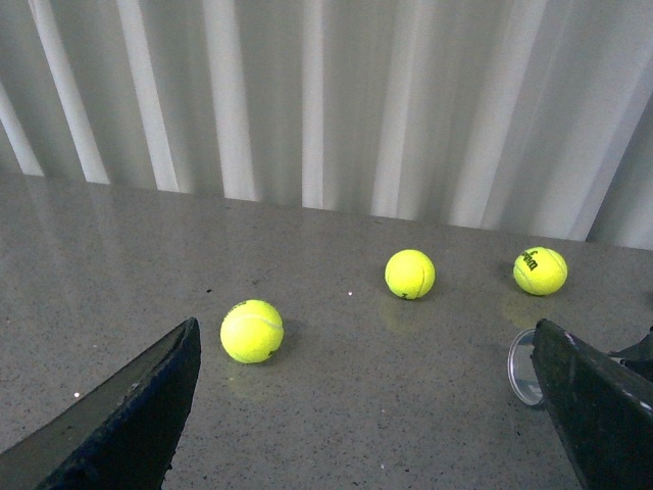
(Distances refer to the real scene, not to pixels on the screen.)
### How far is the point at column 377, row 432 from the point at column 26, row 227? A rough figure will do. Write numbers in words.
sixty-six centimetres

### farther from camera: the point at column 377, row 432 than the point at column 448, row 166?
no

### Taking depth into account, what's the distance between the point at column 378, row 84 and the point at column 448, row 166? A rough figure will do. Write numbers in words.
nineteen centimetres

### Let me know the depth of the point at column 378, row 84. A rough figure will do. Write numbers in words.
sixty-five centimetres

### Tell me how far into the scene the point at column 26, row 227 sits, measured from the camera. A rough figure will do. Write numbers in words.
sixty-seven centimetres

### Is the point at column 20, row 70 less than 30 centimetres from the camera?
no

